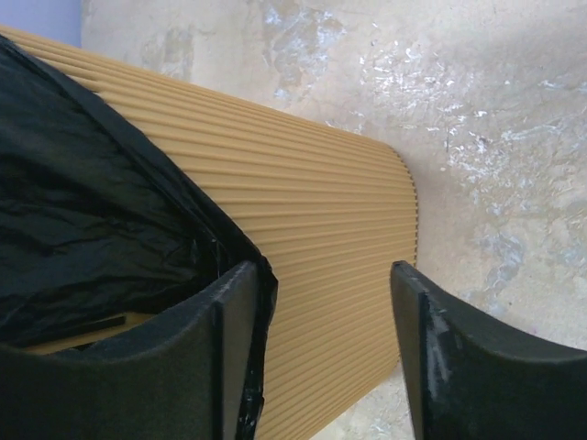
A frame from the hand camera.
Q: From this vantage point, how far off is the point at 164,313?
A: Estimated at 9.5 centimeters.
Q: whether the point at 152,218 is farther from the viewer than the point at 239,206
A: No.
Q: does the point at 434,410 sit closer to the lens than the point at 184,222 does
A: Yes.
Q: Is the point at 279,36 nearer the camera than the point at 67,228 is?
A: No.
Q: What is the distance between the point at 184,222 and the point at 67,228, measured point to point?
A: Straight line: 3.5 centimeters.
